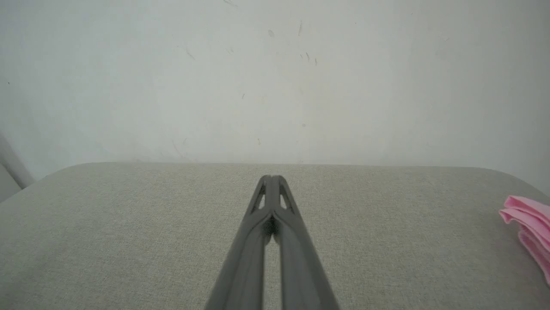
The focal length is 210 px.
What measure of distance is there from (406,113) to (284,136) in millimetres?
297

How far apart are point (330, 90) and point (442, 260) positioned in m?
0.380

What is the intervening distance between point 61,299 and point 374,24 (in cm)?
62.8

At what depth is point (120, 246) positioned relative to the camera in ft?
0.876

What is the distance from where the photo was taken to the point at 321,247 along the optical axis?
0.831ft

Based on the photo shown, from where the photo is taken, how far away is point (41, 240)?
28.6cm

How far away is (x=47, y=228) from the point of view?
30.7 centimetres

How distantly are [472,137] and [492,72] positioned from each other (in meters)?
0.151

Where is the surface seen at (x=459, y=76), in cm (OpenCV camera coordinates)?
(39.7, -16.4, 44.2)

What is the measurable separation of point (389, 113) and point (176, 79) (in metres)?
0.527

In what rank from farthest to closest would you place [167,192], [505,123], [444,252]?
[505,123] → [167,192] → [444,252]

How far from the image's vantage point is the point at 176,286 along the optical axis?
0.221 m

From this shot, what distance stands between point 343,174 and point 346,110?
0.605ft

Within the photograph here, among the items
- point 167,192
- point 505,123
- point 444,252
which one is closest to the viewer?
point 444,252

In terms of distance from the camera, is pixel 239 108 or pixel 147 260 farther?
pixel 239 108

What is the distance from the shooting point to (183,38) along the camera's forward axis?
19.02 inches

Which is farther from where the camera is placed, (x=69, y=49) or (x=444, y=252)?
(x=69, y=49)

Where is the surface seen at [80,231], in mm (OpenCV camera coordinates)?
(-276, 111, 294)

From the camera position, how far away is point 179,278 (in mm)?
227

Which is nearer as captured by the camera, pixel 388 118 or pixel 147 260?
pixel 147 260

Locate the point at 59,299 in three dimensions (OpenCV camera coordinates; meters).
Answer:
(-0.229, 0.156, 0.212)

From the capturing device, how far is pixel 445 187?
35.7 centimetres

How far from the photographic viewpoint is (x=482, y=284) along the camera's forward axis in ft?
0.670
